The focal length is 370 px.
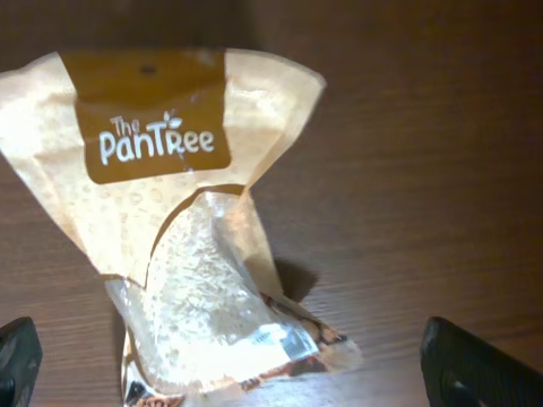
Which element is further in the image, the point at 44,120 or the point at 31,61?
the point at 31,61

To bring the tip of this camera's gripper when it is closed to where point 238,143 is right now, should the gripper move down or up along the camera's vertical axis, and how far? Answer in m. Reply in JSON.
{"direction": "up", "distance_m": 0.063}

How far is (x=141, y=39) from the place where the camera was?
7.91 inches

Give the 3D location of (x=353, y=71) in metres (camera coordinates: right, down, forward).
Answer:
(0.050, -0.082, 0.233)

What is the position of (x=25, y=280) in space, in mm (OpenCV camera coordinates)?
(-148, 47, 206)

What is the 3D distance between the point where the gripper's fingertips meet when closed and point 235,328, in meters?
0.110

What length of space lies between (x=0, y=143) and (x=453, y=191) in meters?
0.270

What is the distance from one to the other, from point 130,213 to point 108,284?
1.68 inches

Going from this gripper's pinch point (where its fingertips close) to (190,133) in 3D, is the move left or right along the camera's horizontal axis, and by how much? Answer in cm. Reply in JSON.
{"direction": "left", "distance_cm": 2.6}

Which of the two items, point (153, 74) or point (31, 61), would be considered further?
point (31, 61)

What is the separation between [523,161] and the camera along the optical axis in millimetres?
271

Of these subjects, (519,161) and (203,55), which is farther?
(519,161)

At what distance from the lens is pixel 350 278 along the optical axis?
10.03 inches

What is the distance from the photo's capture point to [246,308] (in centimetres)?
20.1

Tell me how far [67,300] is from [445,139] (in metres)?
0.264

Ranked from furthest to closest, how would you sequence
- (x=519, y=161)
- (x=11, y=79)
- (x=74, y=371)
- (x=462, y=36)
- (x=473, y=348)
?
(x=519, y=161) > (x=462, y=36) > (x=74, y=371) > (x=11, y=79) > (x=473, y=348)

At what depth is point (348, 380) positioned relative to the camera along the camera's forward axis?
0.267 meters

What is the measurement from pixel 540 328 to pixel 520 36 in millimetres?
212

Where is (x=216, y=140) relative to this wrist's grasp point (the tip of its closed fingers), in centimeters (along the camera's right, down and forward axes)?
(-1.5, -6.3, 7.1)

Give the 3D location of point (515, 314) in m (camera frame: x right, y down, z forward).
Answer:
(0.180, 0.083, 0.291)

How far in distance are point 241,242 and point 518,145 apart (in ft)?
0.669

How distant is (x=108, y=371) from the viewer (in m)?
0.226

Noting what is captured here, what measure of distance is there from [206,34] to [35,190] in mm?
127

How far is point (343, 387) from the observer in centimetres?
26.7

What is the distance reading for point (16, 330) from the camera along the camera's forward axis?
0.256ft

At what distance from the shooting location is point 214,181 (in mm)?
166

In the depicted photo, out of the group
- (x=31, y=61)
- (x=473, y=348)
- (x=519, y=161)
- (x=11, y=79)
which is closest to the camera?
(x=473, y=348)
